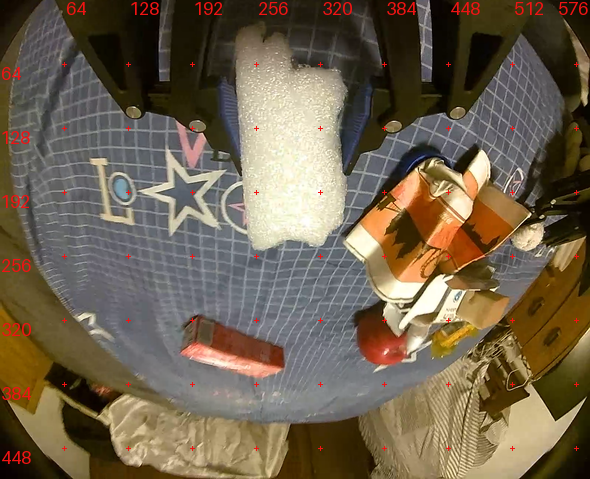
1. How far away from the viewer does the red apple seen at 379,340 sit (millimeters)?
197 mm
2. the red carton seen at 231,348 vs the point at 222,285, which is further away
the red carton seen at 231,348
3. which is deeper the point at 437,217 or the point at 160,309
the point at 160,309
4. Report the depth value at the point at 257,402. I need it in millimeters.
482 mm
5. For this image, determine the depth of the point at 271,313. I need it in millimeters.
228 mm
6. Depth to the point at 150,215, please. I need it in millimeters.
150 mm
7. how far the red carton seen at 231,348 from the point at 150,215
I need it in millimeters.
175 mm
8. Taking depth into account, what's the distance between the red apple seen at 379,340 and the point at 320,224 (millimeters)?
157 mm
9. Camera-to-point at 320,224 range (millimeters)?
121 mm
